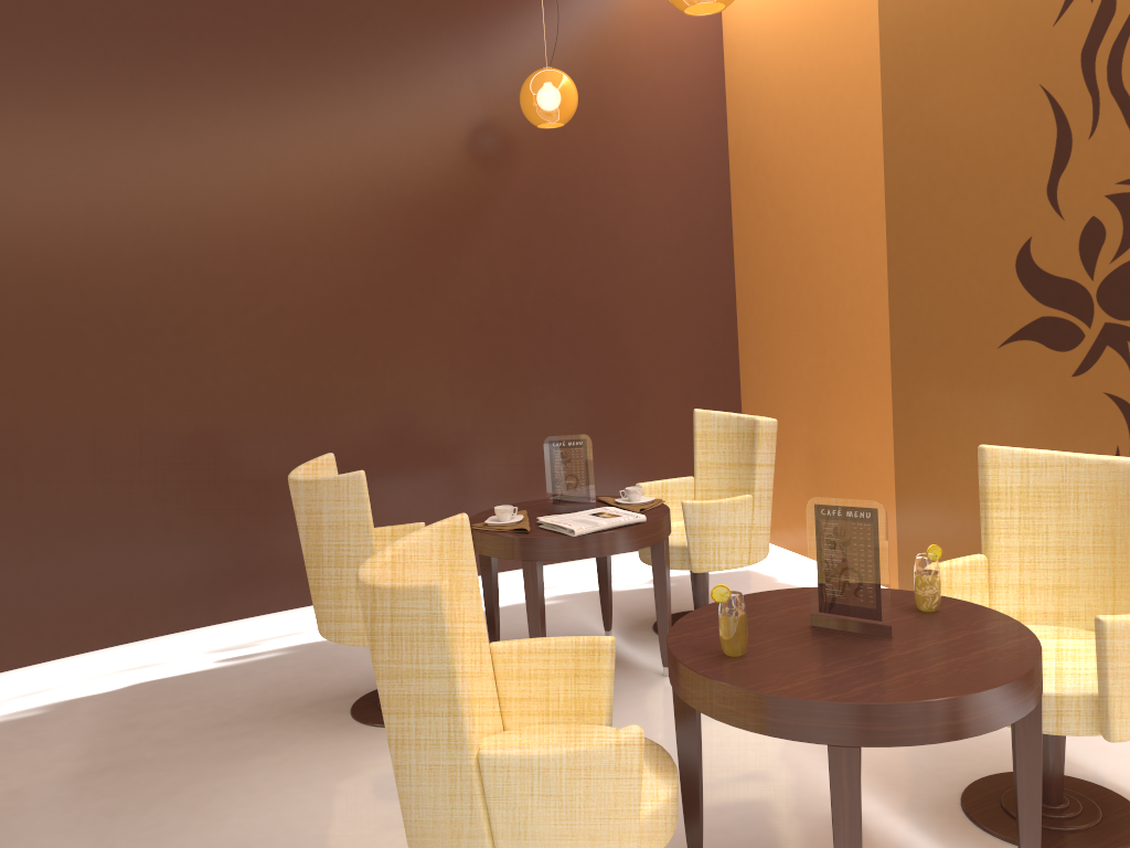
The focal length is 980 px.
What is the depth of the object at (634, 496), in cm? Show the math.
Edges: (615, 498), (658, 499)
Physical size: about 19.0 cm
Size in pixels = sqrt((658 - 615)^2 + (499 - 498)^2) = 43 px
Distance = focal length * physical size / size in pixels = 980 * 19.0 / 43 = 433.0 cm
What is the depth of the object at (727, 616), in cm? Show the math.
Edges: (723, 584), (737, 656)
Physical size: about 17.4 cm
Size in pixels = sqrt((737 - 723)^2 + (656 - 584)^2) = 73 px
Distance = focal length * physical size / size in pixels = 980 * 17.4 / 73 = 233.6 cm
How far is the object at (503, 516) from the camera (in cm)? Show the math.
Edges: (487, 518), (523, 518)
Physical size: about 15.2 cm
Size in pixels = 523 - 487 = 36 px
Distance = focal length * physical size / size in pixels = 980 * 15.2 / 36 = 413.8 cm
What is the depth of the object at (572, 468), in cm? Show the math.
Edges: (566, 434), (573, 509)
Physical size: about 32.5 cm
Size in pixels = sqrt((573 - 566)^2 + (509 - 434)^2) = 75 px
Distance = focal length * physical size / size in pixels = 980 * 32.5 / 75 = 424.7 cm
